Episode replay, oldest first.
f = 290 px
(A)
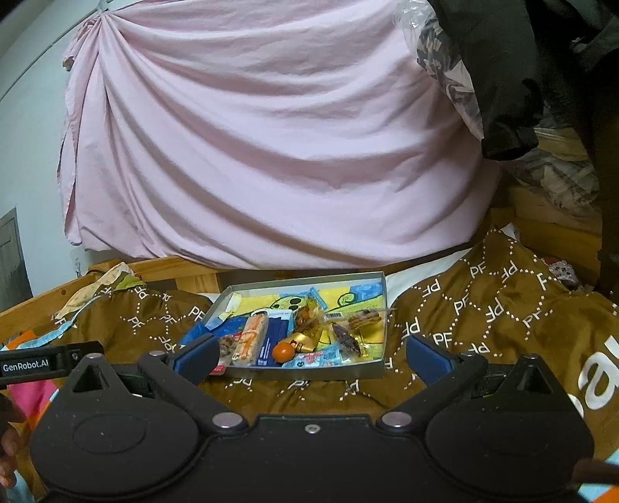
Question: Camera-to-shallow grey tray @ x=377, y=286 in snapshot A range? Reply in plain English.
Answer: Looks like 22.1in.

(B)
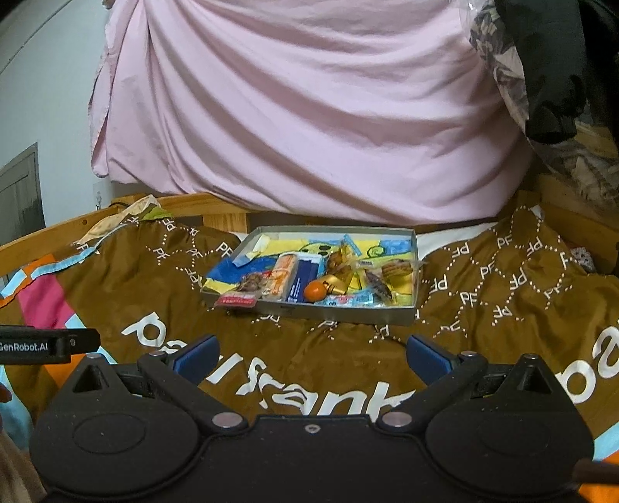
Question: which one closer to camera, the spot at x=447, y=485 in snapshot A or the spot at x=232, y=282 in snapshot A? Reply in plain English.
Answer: Going with the spot at x=447, y=485 in snapshot A.

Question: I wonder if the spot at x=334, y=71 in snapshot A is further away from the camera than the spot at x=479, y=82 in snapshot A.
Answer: Yes

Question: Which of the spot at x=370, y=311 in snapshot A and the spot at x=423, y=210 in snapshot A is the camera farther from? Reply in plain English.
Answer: The spot at x=423, y=210 in snapshot A is more distant.

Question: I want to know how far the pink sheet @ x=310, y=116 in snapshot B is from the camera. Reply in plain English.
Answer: It's 22.9in away.

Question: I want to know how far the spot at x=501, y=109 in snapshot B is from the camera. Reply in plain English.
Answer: It's 19.9in away.

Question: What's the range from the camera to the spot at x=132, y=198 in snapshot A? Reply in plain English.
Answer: Close to 25.6in.

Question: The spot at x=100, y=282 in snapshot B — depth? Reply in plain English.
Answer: Roughly 15.0in from the viewpoint.

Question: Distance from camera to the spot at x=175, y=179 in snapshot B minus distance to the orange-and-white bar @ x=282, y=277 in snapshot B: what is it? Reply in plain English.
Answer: About 8.1in.

